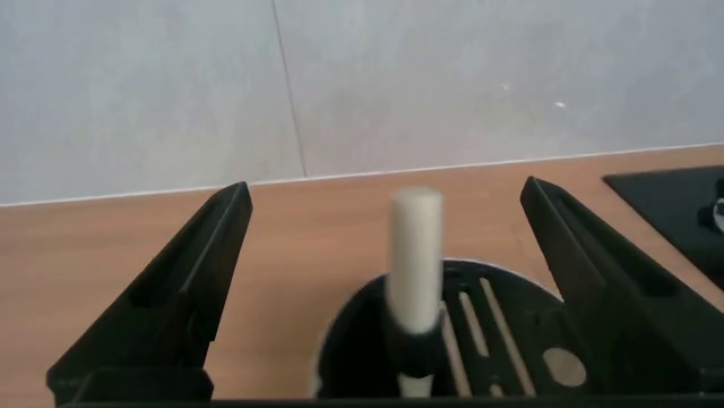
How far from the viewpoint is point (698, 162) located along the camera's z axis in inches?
26.29

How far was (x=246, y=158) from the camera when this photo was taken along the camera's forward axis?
656mm

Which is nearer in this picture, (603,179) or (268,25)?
(268,25)

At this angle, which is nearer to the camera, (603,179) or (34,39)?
(34,39)

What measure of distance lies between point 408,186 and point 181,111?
1.303 feet

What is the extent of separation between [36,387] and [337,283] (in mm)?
326

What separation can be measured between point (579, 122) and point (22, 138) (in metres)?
0.96

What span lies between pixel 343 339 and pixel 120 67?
583mm

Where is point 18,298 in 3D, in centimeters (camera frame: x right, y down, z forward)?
(-44.0, 11.6, 46.3)

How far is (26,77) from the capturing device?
0.55 meters

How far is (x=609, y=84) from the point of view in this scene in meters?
0.60

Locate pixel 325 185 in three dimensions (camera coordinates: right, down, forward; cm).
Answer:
(-6.6, -4.0, 65.0)

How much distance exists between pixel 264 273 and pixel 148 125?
13.51 inches

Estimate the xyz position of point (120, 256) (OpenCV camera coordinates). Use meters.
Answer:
(-0.346, 0.069, 0.519)

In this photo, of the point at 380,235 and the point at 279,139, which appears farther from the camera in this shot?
the point at 279,139

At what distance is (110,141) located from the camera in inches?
24.49

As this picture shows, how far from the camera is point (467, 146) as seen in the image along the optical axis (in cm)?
66.1

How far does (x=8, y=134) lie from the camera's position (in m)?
0.61

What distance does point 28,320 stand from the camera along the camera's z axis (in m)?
0.43

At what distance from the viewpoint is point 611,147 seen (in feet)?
2.23

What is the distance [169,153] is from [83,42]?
19.6 cm
